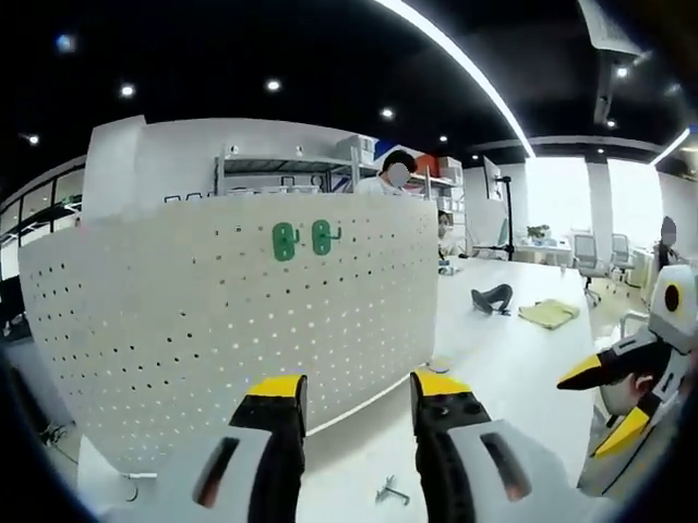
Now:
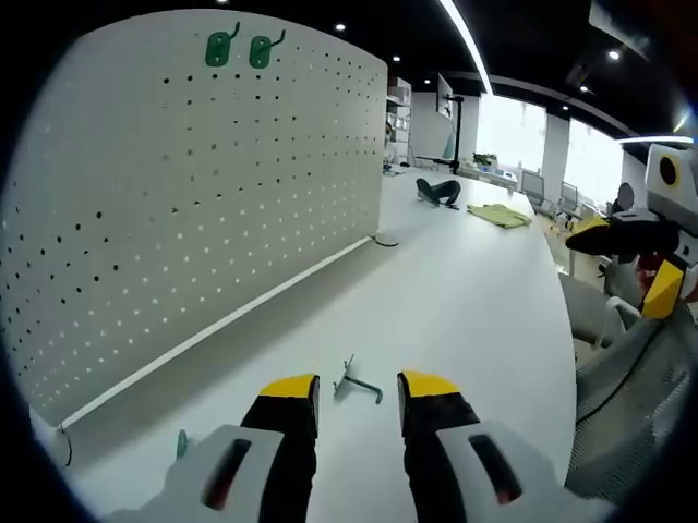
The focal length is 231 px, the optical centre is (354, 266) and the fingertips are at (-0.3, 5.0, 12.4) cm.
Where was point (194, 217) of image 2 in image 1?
[259, 367]
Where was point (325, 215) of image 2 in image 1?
[374, 354]
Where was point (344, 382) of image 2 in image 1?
[384, 491]
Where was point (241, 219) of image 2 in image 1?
[298, 368]
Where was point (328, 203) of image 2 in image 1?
[377, 344]
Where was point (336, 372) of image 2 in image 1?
[379, 484]
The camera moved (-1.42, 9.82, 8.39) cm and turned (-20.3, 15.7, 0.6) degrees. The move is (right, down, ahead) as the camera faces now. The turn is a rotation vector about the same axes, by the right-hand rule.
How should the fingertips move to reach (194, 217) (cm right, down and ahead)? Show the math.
Same point in image 1: (259, 367)
Lens distortion: too large to triangulate
Depth by eye: about 18.3 cm
Right of the camera: about -15.7 cm
Down from the camera: about -4.8 cm
Offset = (right, down, depth) - fingertips = (-15.7, -4.8, 18.3) - (-0.3, 5.0, 12.4) = (-15.4, -9.8, 5.9) cm
Between the fingers? no
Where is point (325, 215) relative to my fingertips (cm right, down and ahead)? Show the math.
Same point in image 1: (374, 354)
Lens distortion: too large to triangulate
Depth by eye: about 34.3 cm
Right of the camera: about -4.4 cm
Down from the camera: about -7.8 cm
Offset = (right, down, depth) - fingertips = (-4.4, -7.8, 34.3) - (-0.3, 5.0, 12.4) = (-4.1, -12.8, 21.9) cm
Between the fingers? no
